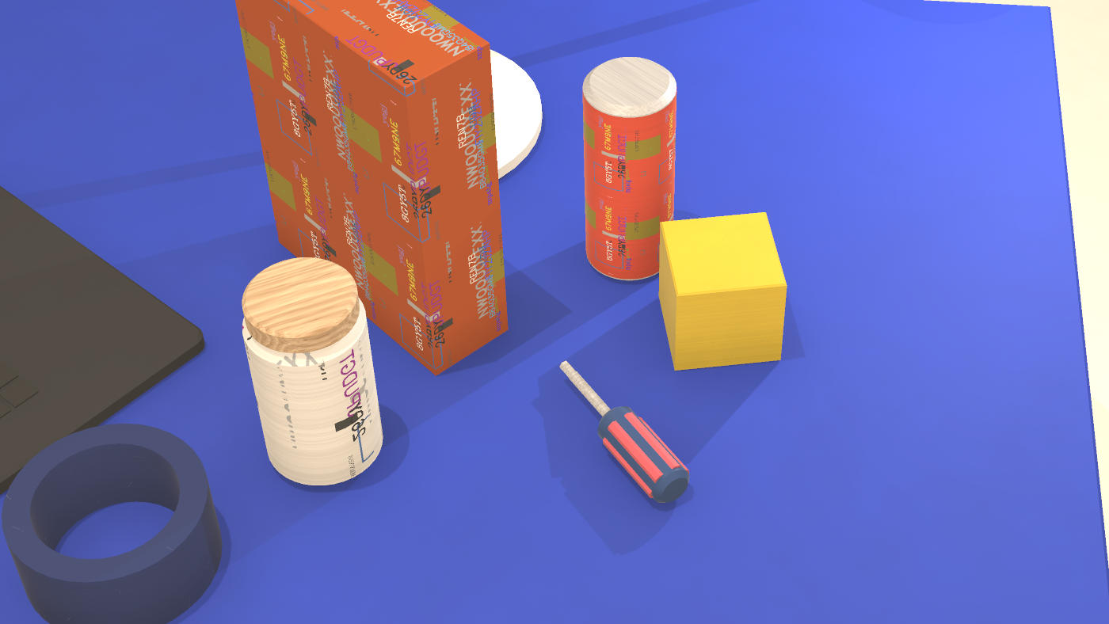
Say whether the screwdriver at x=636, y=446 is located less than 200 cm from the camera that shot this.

yes

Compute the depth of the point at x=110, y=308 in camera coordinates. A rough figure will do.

approx. 109 cm

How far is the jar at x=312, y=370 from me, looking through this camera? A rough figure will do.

approx. 94 cm

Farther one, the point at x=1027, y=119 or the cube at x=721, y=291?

the point at x=1027, y=119

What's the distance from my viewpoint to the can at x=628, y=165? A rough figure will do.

approx. 105 cm

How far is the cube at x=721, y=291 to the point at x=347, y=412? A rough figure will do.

approx. 22 cm

